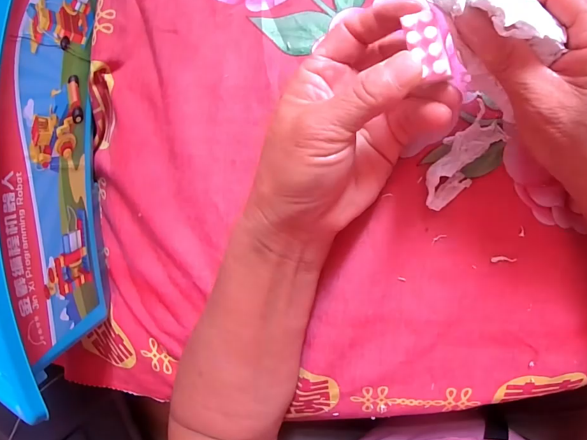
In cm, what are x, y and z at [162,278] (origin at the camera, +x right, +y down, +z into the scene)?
(-10.2, 4.4, 28.5)

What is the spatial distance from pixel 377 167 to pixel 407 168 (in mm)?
23

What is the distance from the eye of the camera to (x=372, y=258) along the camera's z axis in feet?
0.729

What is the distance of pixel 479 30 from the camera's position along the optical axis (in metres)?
0.133

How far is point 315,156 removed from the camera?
6.39 inches

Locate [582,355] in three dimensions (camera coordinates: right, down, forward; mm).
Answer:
(189, 101, 203)

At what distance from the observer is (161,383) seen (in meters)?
0.319

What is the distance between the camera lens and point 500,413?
0.356 m

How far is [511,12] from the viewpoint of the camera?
0.371 ft

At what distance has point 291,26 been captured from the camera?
0.736ft

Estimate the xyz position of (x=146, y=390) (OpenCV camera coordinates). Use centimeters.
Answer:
(-15.1, 15.8, 33.1)

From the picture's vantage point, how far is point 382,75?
14.9 centimetres

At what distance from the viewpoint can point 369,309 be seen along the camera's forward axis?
0.233m
